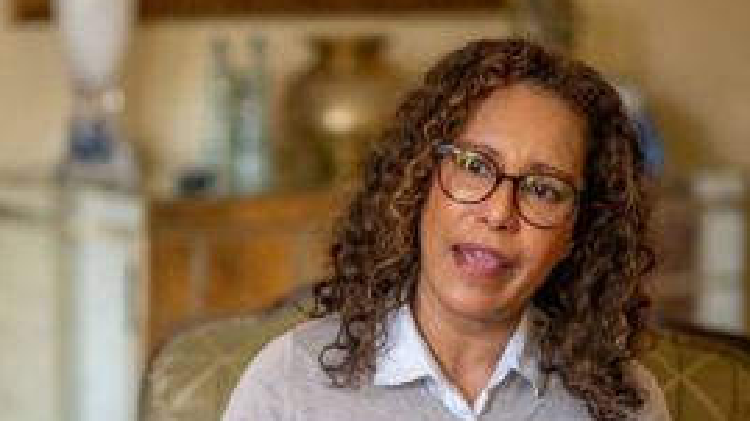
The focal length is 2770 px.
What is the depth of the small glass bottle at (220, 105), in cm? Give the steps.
Edges: (221, 37), (218, 192)
Real size: about 24.4 cm
Size in pixels = sqrt((221 - 218)^2 + (192 - 37)^2) = 155 px
Distance from the camera = focal length * real size / size in pixels = 2770 * 24.4 / 155 = 436.1 cm
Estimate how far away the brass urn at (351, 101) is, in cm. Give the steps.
Edges: (372, 35), (301, 185)
Real size: about 26.3 cm
Size in pixels = sqrt((372 - 301)^2 + (185 - 35)^2) = 166 px
Distance from the camera = focal length * real size / size in pixels = 2770 * 26.3 / 166 = 438.9 cm
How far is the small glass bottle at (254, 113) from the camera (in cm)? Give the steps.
Edges: (252, 34), (252, 192)
Real size: about 24.9 cm
Size in pixels = 192 - 34 = 158 px
Distance from the camera = focal length * real size / size in pixels = 2770 * 24.9 / 158 = 436.5 cm
